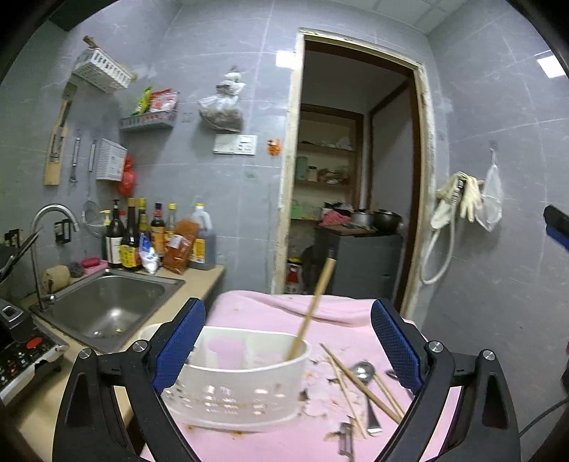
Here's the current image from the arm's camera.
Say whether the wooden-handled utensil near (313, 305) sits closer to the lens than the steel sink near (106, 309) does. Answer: Yes.
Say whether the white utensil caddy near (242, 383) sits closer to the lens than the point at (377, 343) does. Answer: Yes.
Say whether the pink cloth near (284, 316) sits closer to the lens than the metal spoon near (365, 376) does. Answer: No.
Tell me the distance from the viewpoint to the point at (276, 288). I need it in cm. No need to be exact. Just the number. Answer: 94
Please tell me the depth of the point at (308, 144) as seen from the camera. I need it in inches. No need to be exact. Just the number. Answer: 81
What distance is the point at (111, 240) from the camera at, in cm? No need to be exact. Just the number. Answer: 62
